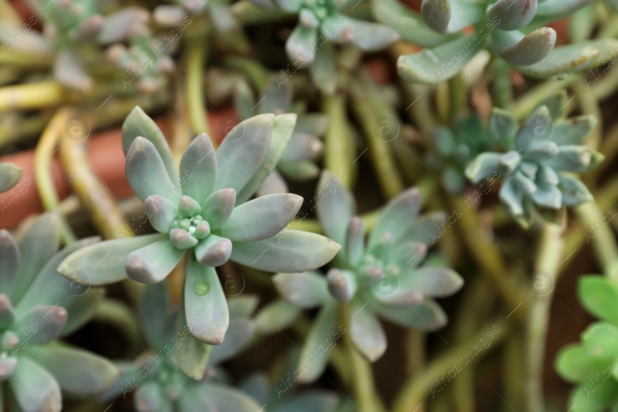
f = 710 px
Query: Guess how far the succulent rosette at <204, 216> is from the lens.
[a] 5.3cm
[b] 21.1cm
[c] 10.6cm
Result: b
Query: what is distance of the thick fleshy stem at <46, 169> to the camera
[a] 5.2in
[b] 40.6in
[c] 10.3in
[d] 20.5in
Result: c
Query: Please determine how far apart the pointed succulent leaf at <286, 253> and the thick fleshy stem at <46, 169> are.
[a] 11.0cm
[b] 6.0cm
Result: a
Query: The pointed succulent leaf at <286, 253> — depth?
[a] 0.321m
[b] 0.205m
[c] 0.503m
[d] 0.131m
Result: b
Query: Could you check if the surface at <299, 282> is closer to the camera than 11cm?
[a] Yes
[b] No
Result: b
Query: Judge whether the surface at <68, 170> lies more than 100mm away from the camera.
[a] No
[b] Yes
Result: b
